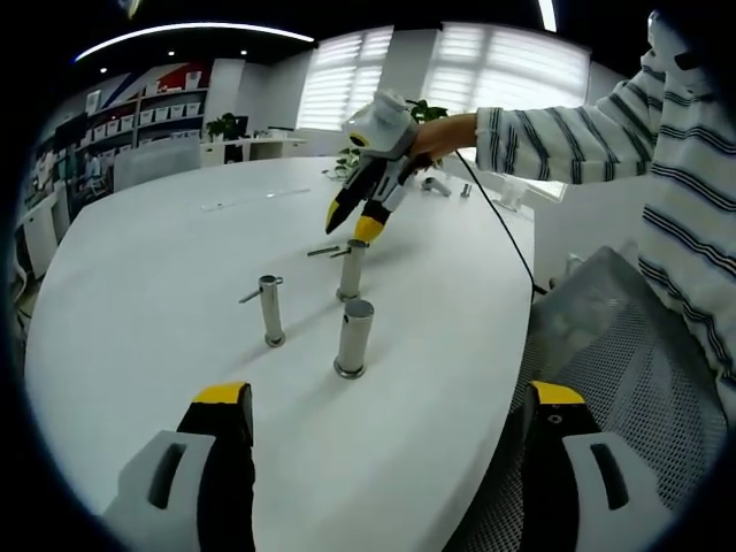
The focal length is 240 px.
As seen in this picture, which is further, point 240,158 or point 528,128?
point 240,158

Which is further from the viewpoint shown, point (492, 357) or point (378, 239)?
point (378, 239)

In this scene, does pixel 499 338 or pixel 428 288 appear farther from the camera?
pixel 428 288

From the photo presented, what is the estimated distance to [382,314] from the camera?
0.255m

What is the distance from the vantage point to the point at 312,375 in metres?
0.176

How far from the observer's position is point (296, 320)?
0.725 feet

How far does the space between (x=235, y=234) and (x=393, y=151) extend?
0.891ft

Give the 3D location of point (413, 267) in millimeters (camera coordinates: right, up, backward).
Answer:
(43, 20, -357)

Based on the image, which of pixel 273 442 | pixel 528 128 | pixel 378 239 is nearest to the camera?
pixel 273 442

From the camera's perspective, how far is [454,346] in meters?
0.236

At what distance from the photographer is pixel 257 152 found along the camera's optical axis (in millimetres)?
3108

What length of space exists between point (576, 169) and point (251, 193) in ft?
2.145

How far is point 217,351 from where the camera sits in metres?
0.165

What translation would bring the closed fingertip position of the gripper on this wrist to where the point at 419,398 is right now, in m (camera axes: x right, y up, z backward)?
(0.025, -0.036, -0.063)

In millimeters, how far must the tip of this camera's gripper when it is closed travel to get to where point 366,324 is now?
52

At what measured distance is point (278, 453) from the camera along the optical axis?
0.117m

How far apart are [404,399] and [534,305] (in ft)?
0.965

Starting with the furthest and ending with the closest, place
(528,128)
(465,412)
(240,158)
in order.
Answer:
(240,158) > (528,128) > (465,412)

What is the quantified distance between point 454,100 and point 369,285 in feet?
8.823

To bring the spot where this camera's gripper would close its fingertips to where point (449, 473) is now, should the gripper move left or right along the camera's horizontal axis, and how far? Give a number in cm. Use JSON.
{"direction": "right", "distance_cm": 4.2}

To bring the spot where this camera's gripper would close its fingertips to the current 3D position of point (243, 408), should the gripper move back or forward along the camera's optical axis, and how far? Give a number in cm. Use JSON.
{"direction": "back", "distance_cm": 4.2}

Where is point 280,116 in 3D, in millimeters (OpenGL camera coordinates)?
(-1970, 3118, -3546)

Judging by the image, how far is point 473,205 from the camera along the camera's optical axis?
923mm

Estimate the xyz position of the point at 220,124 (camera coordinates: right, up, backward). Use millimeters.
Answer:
(-2104, 2011, -2116)

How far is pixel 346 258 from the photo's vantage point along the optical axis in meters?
0.235

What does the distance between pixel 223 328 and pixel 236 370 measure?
51 mm

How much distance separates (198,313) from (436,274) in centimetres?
31.2
